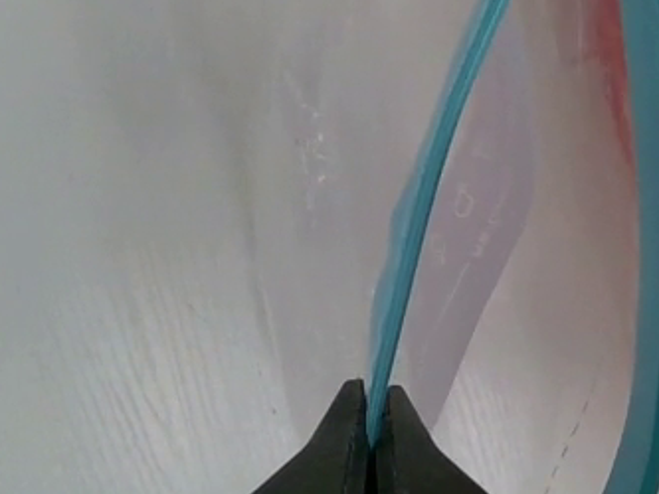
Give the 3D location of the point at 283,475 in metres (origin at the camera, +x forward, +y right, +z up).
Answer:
(0.097, -0.006, -0.029)

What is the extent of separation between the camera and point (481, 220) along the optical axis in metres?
0.304

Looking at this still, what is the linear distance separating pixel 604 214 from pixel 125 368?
200mm

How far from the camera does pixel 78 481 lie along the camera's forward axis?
312 millimetres

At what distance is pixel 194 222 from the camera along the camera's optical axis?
1.002 ft

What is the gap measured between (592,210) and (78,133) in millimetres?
202

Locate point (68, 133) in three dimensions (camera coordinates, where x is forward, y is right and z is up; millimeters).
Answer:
(304, -98, 42)

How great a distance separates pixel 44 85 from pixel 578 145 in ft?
0.676

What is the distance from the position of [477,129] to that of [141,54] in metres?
0.131

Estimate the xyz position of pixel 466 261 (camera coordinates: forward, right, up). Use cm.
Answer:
(30.5, 5.5, -0.6)

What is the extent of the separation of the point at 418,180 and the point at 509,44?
0.063 m

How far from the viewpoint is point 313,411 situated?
1.015ft

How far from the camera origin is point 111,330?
1.012ft

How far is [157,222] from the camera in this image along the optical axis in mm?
306

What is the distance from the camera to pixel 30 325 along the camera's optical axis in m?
0.309

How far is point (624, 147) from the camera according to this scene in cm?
30.0

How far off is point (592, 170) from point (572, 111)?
0.025 meters

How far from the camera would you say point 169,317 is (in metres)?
0.308
